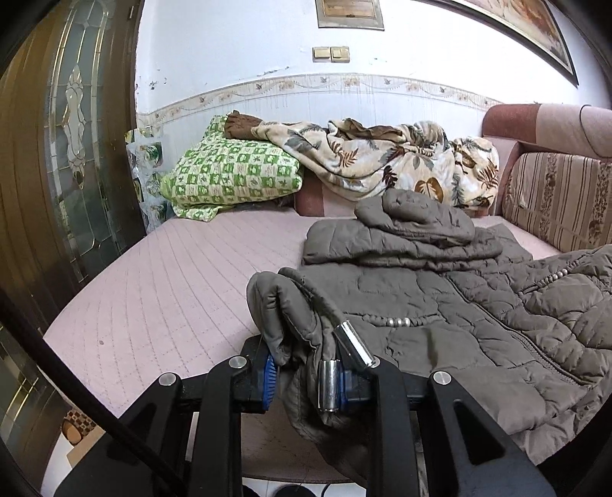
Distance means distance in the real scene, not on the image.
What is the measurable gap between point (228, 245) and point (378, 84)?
97.7 cm

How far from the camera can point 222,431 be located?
0.046 m

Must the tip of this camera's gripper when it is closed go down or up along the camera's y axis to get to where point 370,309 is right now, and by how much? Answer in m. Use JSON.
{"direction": "down", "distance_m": 0.034}

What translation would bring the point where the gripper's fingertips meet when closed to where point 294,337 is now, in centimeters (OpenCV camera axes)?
(-0.4, 0.0, -3.5)

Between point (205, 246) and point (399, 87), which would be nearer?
point (205, 246)

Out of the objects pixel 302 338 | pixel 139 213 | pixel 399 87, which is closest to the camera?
pixel 302 338

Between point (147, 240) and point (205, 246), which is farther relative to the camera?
point (147, 240)

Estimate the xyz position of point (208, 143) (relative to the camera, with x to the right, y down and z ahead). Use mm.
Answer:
(-388, -449, 813)

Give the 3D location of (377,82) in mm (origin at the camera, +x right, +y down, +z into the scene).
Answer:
(338, -805, 845)

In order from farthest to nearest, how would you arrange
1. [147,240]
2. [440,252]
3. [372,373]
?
[147,240], [440,252], [372,373]

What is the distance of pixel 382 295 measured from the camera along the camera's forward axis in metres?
0.314

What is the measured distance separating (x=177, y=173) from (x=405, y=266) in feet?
2.669

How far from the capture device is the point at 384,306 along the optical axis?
291 mm

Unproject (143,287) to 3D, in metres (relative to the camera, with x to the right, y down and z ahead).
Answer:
(-0.339, 0.067, 0.409)

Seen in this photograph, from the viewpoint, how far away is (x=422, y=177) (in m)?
0.730

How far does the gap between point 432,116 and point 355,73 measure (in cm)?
42.6

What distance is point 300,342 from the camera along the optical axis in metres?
0.094

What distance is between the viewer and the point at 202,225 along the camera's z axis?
2.362 feet

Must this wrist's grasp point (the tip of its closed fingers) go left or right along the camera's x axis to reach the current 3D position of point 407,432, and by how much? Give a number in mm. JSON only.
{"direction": "right", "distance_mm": 27}

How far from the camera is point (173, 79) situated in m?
0.845

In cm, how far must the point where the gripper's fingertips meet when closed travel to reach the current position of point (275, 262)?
36.2

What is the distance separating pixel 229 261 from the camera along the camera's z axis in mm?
499

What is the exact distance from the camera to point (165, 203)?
38.74 inches

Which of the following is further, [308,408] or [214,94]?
[214,94]

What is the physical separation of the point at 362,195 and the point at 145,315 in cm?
69.9

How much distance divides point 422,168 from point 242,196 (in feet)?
2.107

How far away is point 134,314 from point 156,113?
3.875 feet
